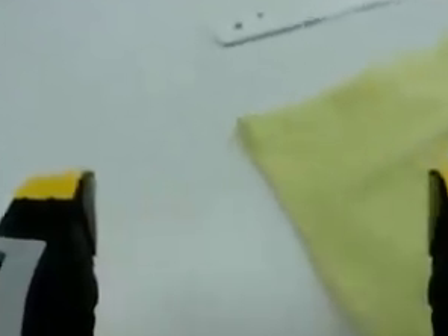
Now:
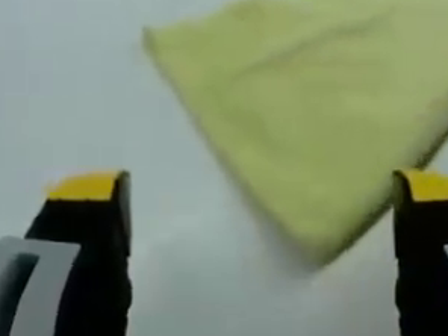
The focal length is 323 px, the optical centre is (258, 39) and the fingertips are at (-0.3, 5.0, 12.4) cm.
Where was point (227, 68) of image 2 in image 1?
[335, 181]
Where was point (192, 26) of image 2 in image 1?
[293, 117]
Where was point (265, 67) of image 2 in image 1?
[375, 180]
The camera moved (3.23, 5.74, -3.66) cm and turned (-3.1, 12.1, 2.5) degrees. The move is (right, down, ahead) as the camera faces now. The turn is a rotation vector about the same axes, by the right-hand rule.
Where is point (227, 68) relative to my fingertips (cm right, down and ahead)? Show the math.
Match in image 1: (335, 181)
Lens distortion: too large to triangulate
Depth ≈ 23.9 cm
Right of the camera = (x − centre x) × depth / focal length = (227 − 258) × 23.9 / 323 = -2.3 cm
Down from the camera = (y − centre y) × depth / focal length = (68 − 39) × 23.9 / 323 = 2.1 cm
From the fingertips = (right, down, depth) − fingertips = (-2.3, 2.1, 23.9) − (-0.3, 5.0, 12.4) = (-2.0, -2.9, 11.5) cm
Is that point where the fingertips would close? no
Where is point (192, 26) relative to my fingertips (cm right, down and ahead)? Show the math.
Match in image 1: (293, 117)
Lens distortion: small
With the camera's turn undone = (293, 117) rotated by (3.1, -12.1, -2.5) degrees = (227, 98)
Disparity in y = 98 − 26 = 72 px
Pixels from centre = 98 − 39 = 59 px
Depth = (focal length × move down − pixels from centre × move ahead) / disparity = (323 × 5.74 − 59 × (-3.66)) / 72 = (1854.02 − (-215.94)) / 72 = 2069.96 / 72 = 28.7 cm
Right of the camera = (x − centre x) × depth / focal length = (192 − 258) × 28.7 / 323 = -5.9 cm
Down from the camera = (y − centre y) × depth / focal length = (26 − 39) × 28.7 / 323 = -1.2 cm
From the fingertips = (right, down, depth) − fingertips = (-5.9, -1.2, 28.7) − (-0.3, 5.0, 12.4) = (-5.6, -6.2, 16.3) cm
Is that point where the fingertips would close? no
